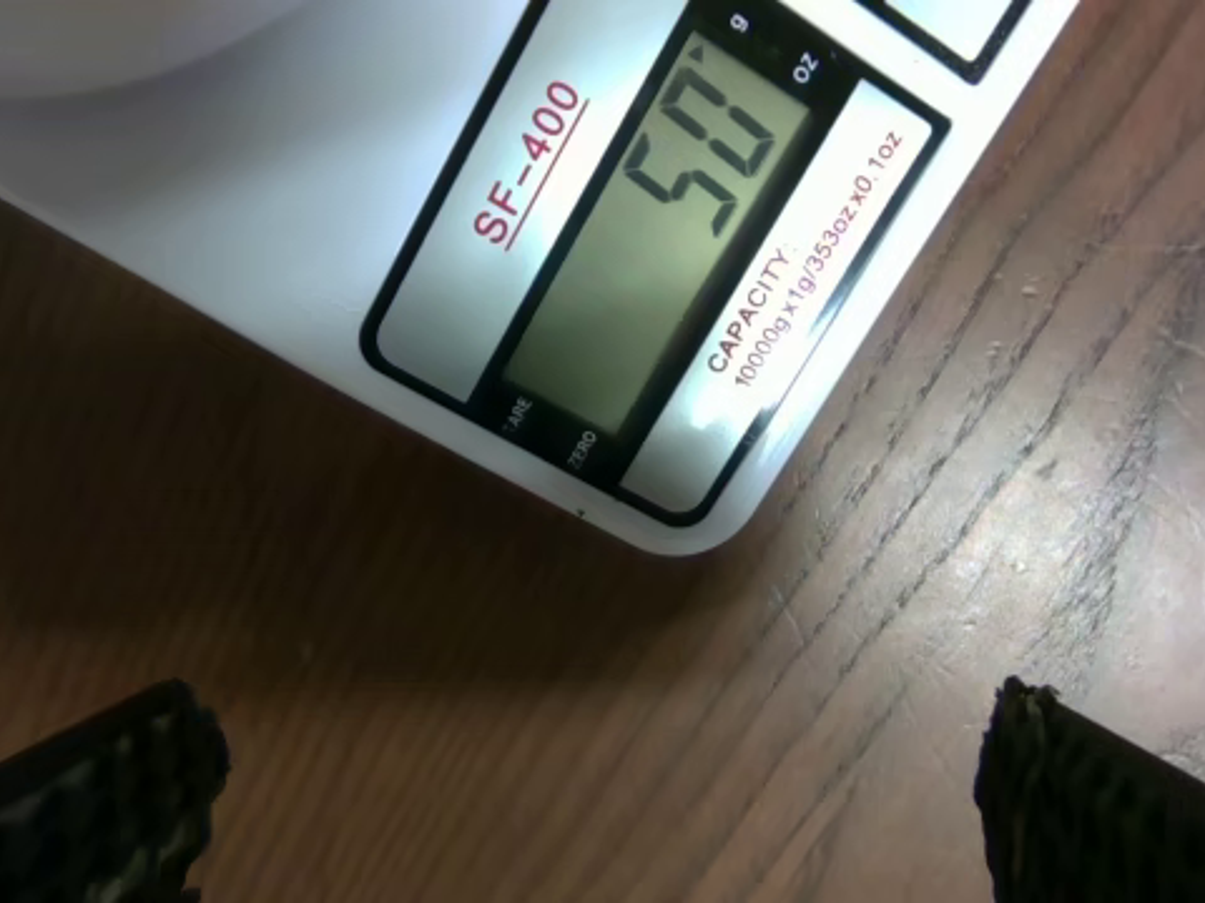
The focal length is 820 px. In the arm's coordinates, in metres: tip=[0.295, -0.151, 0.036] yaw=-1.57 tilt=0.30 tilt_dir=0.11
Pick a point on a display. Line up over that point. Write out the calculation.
Display: at (711, 141)
Where the gripper would land: (611, 600)
Offset right in the image ≈ 0.014 m
Offset up in the image ≈ 0.073 m
Image right, in the arm's axes = (cos(yaw), sin(yaw)) = (cos(-1.57), sin(-1.57)) = (0.001, -1.000)
Image up, in the arm's axes = (-sin(yaw), cos(yaw)) = (1.000, 0.001)
Move = offset right × image right + offset up × image up = 0.014 × (0.001, -1.000) + 0.073 × (1.000, 0.001) = (0.073, -0.014) m
New position = tip + move = (0.295, -0.151) + (0.073, -0.014) = (0.368, -0.165) m
Distance to move = √(0.073² + (-0.014)²) = 0.074 m
Lined up to begin with (within 0.02 m)? 0.074 ≥ 0.02, so no
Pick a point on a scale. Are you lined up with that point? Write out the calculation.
Scale: at (561, 214)
Where the gripper would land: (611, 600)
Offset right in the image ≈ -0.007 m
Offset up in the image ≈ 0.063 m
Image right, in the arm's axes = (cos(yaw), sin(yaw)) = (cos(-1.57), sin(-1.57)) = (0.001, -1.000)
Image up, in the arm's axes = (-sin(yaw), cos(yaw)) = (1.000, 0.001)
Move = offset right × image right + offset up × image up = -0.007 × (0.001, -1.000) + 0.063 × (1.000, 0.001) = (0.063, 0.007) m
New position = tip + move = (0.295, -0.151) + (0.063, 0.007) = (0.358, -0.144) m
Distance to move = √(0.063² + 0.007²) = 0.063 m
Lined up (within 0.02 m)? 0.063 ≥ 0.02, so no
